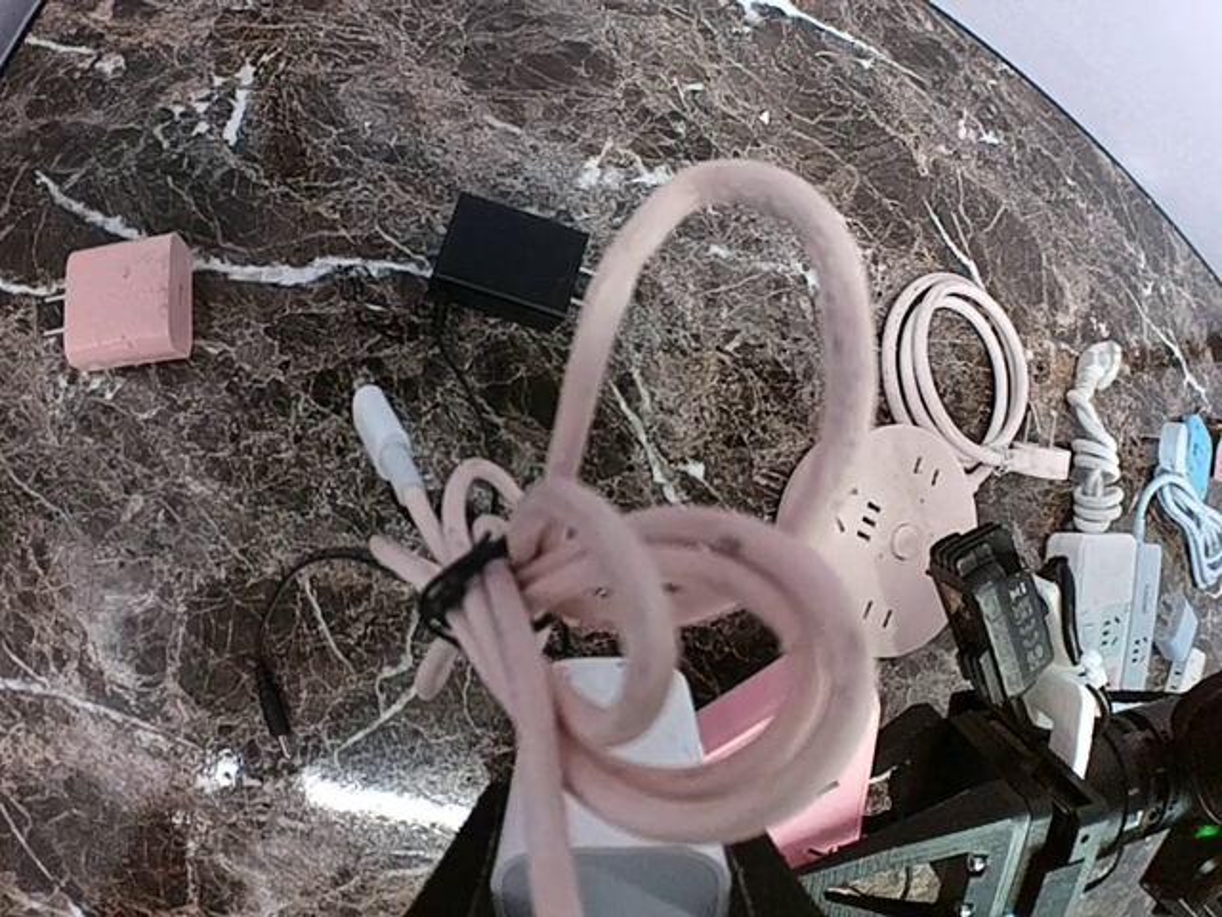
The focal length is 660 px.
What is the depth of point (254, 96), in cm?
21.0
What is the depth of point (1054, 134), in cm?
35.7
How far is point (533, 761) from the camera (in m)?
0.07
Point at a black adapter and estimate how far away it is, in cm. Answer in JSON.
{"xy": [506, 262], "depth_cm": 21.3}
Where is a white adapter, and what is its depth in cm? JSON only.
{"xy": [631, 874], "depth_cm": 6.6}
